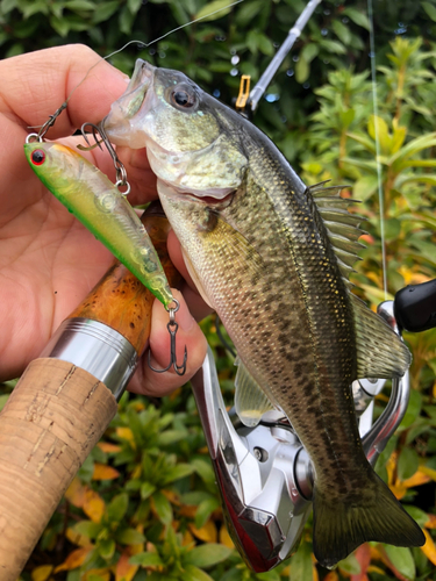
The longest visible dimension of the fish at [274, 289] is 155 mm.
The real width of the fishing lure at [100, 210] is roughly 12 mm.
Relative to the camera, the fishing lure at [100, 210] sits at a depth of 139 mm.
In reality, the fish at [274, 289] is 45 mm wide.
